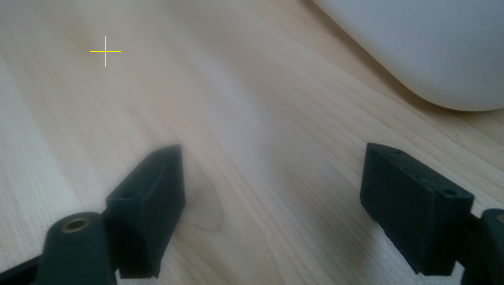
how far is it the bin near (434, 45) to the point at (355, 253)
Approx. 8.4 cm.

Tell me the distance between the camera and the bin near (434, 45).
Approx. 10.2 cm.

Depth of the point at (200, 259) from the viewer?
Approx. 9.3 cm.

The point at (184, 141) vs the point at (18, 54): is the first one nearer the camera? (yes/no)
Yes.

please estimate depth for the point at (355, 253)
Approx. 9.4 cm.

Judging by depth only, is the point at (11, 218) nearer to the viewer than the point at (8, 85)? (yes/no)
Yes.

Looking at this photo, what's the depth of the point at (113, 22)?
Approx. 15.7 cm.

